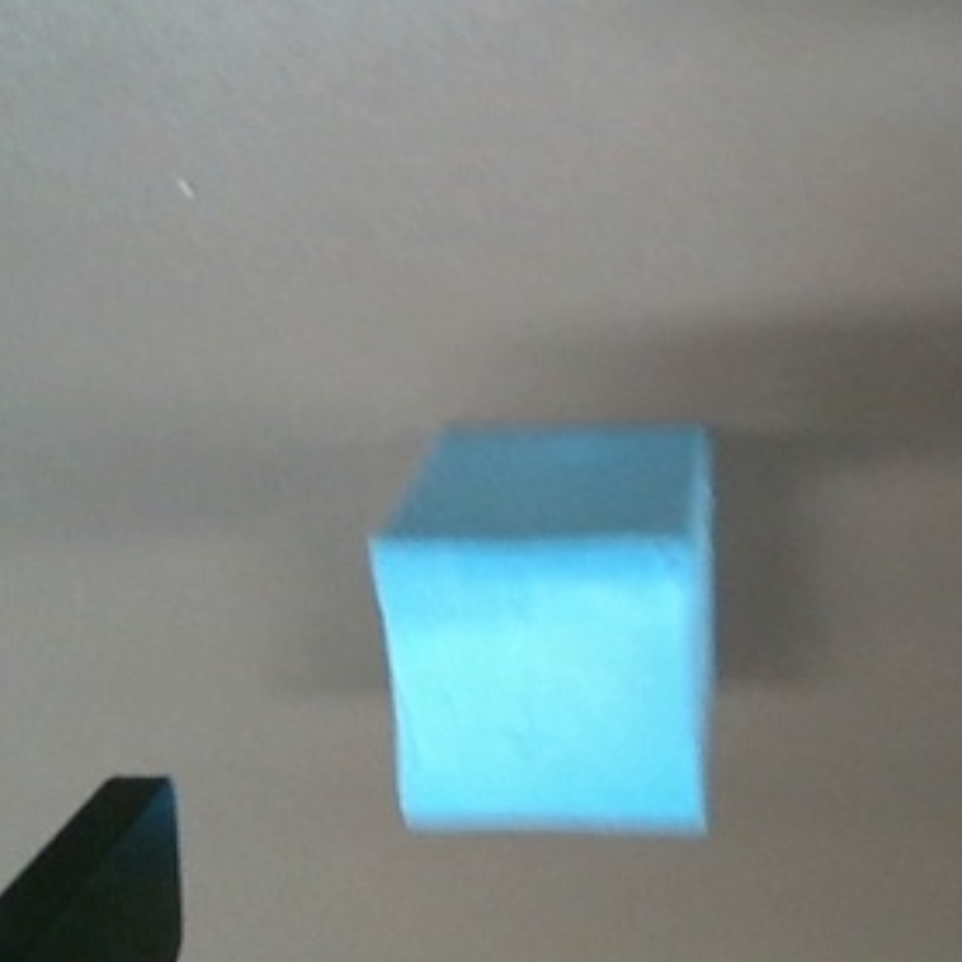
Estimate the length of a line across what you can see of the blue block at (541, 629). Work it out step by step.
True size ≈ 8.0 cm
Endpoints: (541, 432), (541, 828)
Size in the image = 828 − 432 = 396 px
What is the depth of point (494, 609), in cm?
24.3
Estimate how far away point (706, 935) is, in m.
0.329
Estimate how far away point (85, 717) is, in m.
0.321
